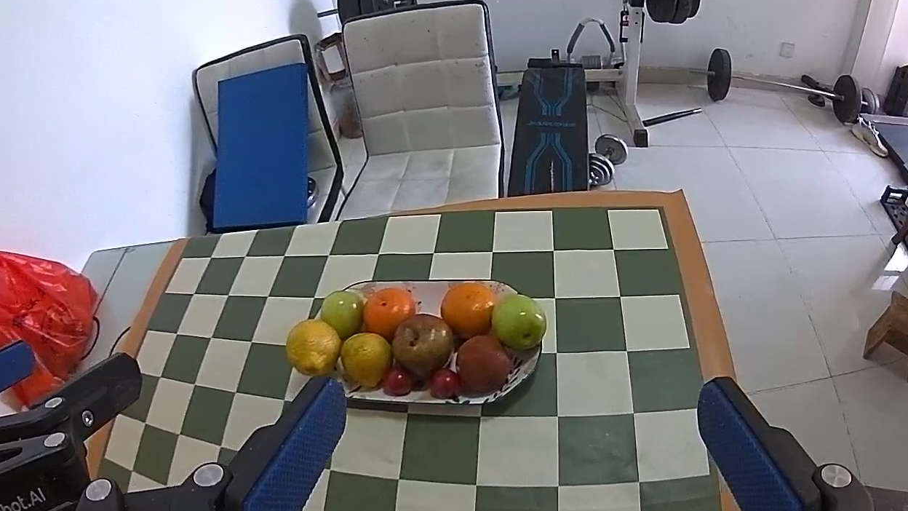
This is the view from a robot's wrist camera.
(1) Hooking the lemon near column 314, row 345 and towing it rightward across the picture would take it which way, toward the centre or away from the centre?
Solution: toward the centre
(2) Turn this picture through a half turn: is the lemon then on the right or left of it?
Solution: right
